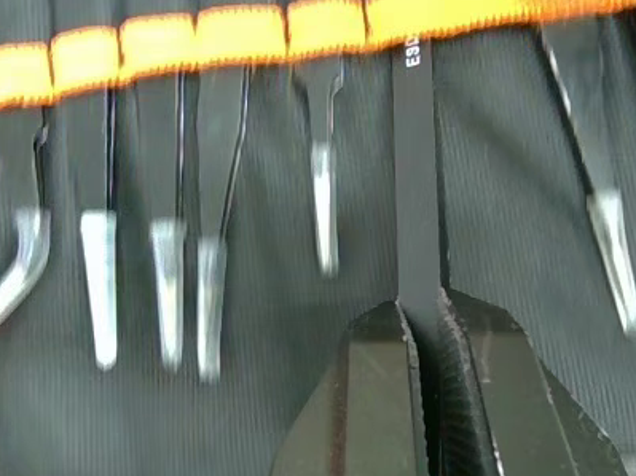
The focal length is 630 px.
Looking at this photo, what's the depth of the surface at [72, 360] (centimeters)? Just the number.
11.8
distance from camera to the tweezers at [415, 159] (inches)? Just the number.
4.4
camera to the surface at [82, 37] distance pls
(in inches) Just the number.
5.0
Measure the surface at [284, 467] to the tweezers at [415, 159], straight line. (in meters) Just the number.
0.066
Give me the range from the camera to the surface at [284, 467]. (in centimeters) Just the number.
6.2
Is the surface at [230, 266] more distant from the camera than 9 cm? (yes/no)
Yes.
